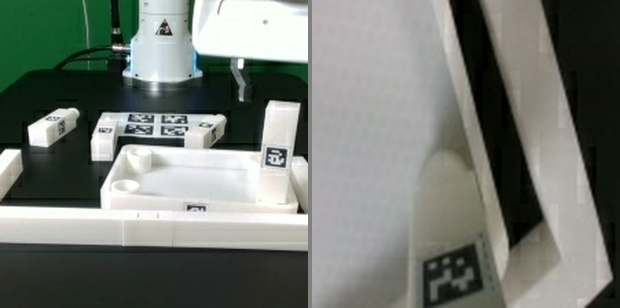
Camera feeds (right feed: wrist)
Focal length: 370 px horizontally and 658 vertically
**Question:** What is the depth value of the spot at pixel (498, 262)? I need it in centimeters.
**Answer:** Approximately 18.9 cm.

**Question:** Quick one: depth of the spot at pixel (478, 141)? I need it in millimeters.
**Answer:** The camera is 185 mm from the spot at pixel (478, 141).

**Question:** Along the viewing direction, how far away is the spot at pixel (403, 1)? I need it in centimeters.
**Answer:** 18.3 cm or so.

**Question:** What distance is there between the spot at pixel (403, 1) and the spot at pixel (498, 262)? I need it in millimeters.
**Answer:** Around 87 mm.

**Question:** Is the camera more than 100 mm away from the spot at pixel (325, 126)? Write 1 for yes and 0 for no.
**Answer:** 1

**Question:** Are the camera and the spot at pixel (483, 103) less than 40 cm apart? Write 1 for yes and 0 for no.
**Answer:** 1

